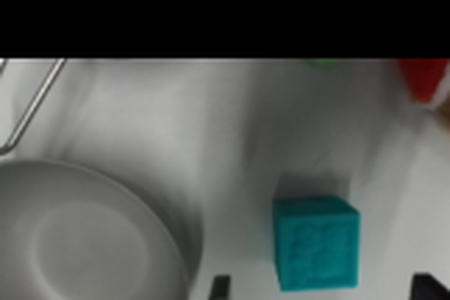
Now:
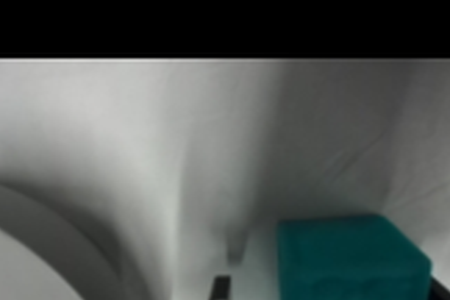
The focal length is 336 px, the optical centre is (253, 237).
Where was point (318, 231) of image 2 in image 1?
[297, 204]
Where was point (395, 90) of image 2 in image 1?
[340, 121]
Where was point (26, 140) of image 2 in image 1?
[119, 147]
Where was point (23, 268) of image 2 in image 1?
[106, 230]
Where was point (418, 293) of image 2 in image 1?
[353, 233]
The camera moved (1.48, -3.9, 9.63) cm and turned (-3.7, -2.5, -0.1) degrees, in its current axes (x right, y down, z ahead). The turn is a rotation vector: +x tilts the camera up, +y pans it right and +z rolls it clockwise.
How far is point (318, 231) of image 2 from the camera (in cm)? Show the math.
In image 1: (297, 204)
Lens distortion: small
With the camera's turn undone = (297, 204) rotated by (3.7, 2.5, 0.1) degrees = (313, 182)
Disparity in y = 182 - 231 = -49 px
Pixels from centre = 182 - 237 = -55 px
Depth = (focal length × move down - pixels from centre × move ahead) / disparity = (336 × (-3.9) - (-55) × 9.63) / (-49) = (-1310.4 - (-529.65)) / (-49) = -780.75 / (-49) = 15.9 cm
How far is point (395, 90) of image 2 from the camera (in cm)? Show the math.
In image 1: (340, 121)
Lens distortion: small
With the camera's turn undone = (340, 121) rotated by (3.7, 2.5, 0.1) degrees = (358, 95)
Disparity in x = 358 - 395 = -37 px
Pixels from centre = 358 - 253 = 105 px
Depth = (focal length × move right - pixels from centre × move ahead) / disparity = (336 × 1.48 - 105 × 9.63) / (-37) = (497.28 - 1011.15) / (-37) = -513.87 / (-37) = 13.9 cm
